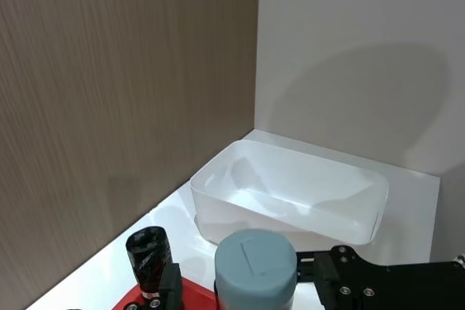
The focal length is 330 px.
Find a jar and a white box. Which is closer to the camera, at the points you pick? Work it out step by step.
Jar: at (255, 259), depth ~ 18.8 cm
White box: at (324, 203), depth ~ 64.3 cm
Compare the depths: 18.8 < 64.3
Answer: jar
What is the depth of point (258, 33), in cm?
82.9
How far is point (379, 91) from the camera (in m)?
0.740
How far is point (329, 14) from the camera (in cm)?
72.0
